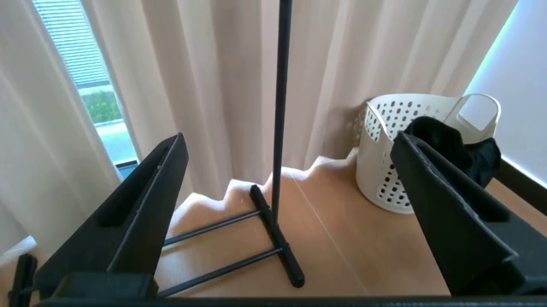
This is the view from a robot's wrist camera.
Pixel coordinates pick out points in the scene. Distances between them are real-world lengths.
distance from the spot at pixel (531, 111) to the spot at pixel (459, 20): 451mm
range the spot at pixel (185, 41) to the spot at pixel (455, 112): 965mm
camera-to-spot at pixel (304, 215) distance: 1036mm
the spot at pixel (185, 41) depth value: 627mm
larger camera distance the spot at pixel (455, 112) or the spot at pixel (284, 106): the spot at pixel (455, 112)
